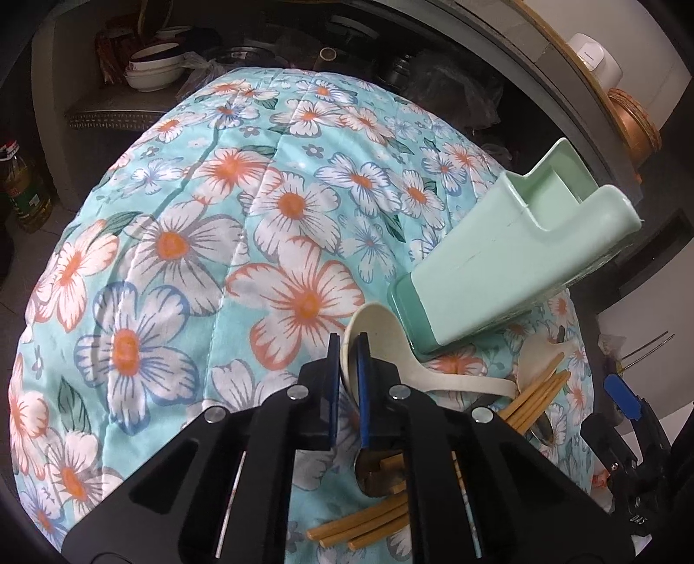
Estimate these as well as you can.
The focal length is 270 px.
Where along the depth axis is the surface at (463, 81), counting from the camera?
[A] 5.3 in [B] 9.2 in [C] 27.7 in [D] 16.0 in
[D] 16.0 in
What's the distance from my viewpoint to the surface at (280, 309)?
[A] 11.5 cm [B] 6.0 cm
[A] 11.5 cm
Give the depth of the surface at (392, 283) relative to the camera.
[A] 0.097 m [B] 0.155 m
[B] 0.155 m
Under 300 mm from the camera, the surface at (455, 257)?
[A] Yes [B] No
[A] Yes
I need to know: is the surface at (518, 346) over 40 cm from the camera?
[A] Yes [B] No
[B] No
